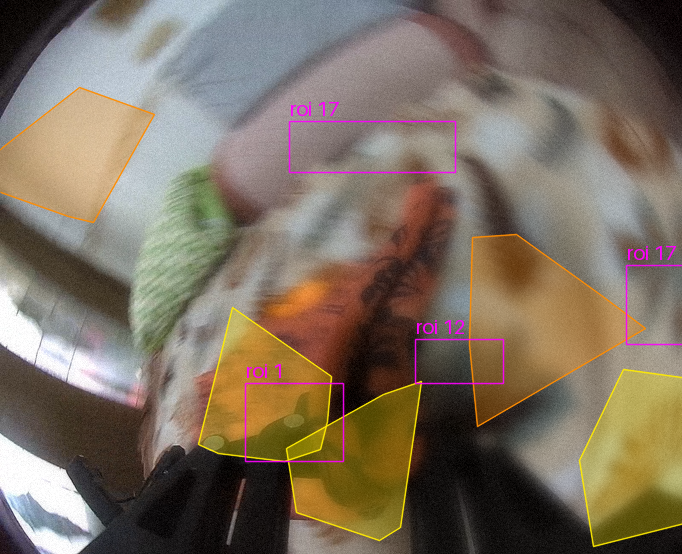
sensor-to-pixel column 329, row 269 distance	33.8 cm
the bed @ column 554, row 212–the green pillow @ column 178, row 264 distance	71.3 cm
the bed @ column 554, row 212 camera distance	16.7 cm
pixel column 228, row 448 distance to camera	6.8 cm
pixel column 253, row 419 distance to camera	25.7 cm
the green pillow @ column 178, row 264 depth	55.3 cm
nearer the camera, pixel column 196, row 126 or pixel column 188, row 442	Pixel column 188, row 442
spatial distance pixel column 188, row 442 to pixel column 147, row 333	44.0 cm
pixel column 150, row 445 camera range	47.7 cm
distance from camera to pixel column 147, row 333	62.0 cm
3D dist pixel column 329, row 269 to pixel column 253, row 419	20.7 cm
